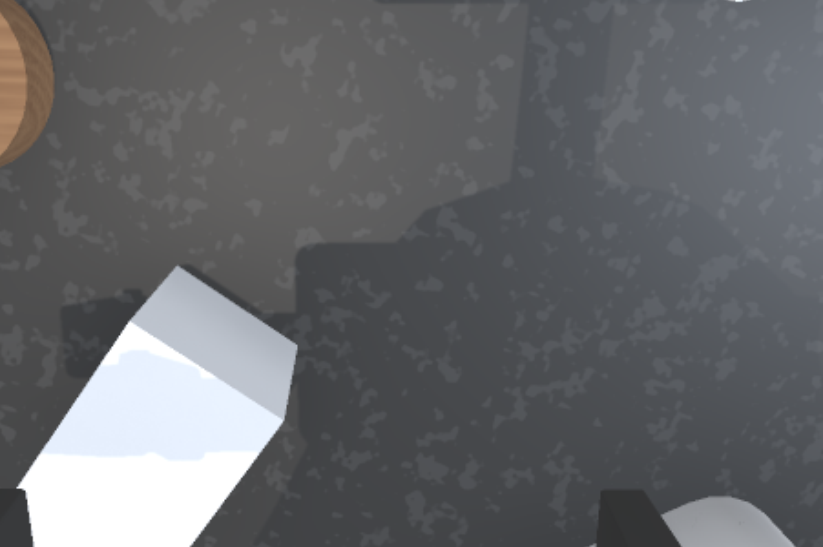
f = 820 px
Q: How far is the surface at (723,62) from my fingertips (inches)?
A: 7.2
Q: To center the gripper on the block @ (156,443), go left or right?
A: left
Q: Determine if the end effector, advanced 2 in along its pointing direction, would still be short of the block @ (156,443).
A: Yes.
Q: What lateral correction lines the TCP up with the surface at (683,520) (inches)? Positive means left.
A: -4.4
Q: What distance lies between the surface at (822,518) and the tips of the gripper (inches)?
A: 8.6
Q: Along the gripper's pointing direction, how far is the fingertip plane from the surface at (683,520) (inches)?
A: 4.5
